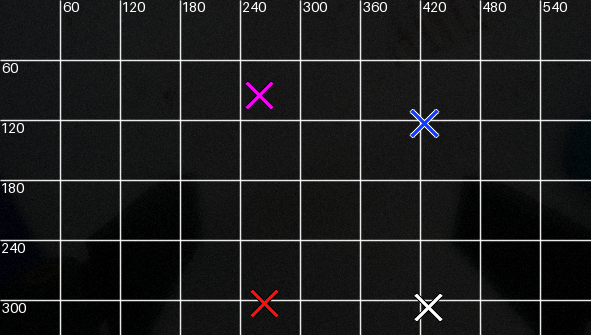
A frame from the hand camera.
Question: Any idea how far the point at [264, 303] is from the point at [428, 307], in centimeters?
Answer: 8.7 centimeters

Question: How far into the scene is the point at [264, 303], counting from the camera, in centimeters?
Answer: 14.9 centimeters

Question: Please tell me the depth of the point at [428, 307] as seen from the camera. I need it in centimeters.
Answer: 16.0 centimeters

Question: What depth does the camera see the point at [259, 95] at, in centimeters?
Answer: 15.2 centimeters

